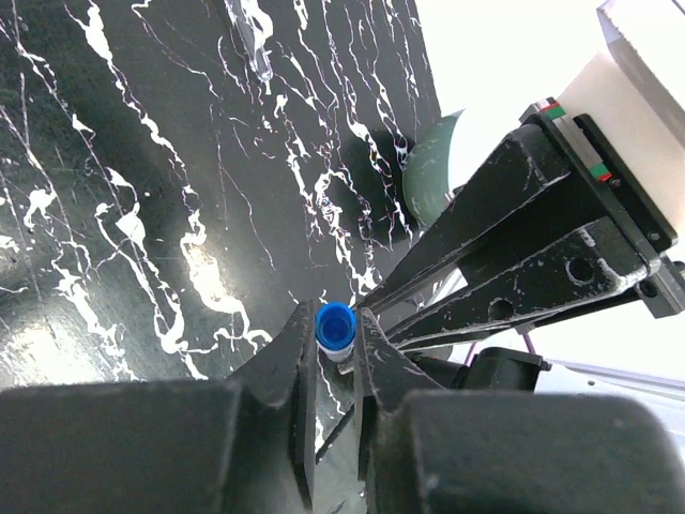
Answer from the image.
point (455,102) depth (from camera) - 0.57 metres
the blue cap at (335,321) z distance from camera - 0.13 metres
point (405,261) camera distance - 0.17 metres
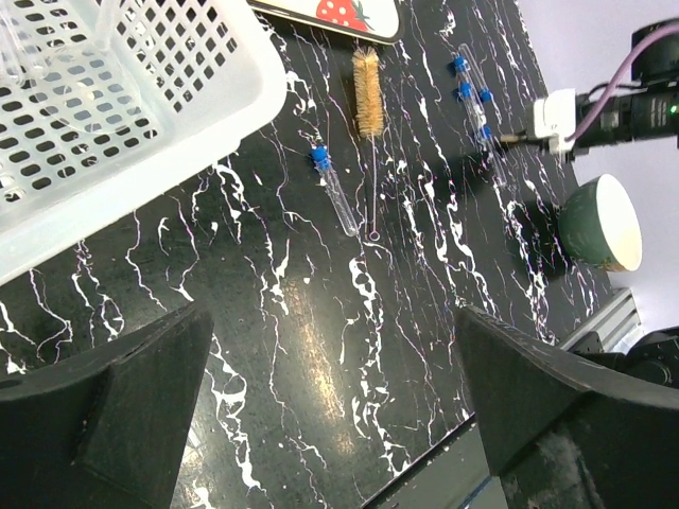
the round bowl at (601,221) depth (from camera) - 0.59 metres
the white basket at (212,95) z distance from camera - 0.28 metres
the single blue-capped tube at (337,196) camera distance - 0.40 metres
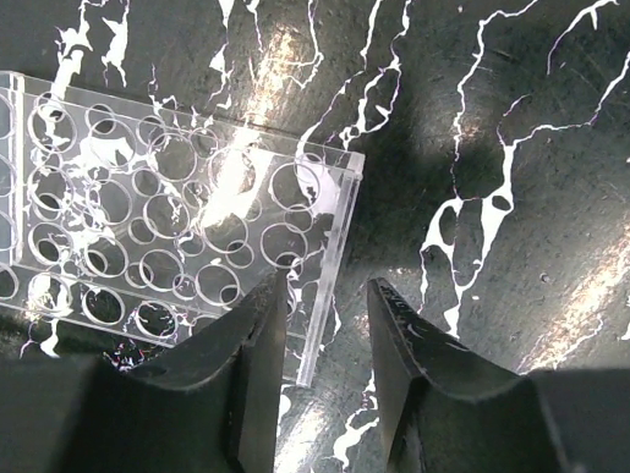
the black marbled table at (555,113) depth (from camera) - 0.15 metres
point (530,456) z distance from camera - 0.04 metres
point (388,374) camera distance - 0.11 metres
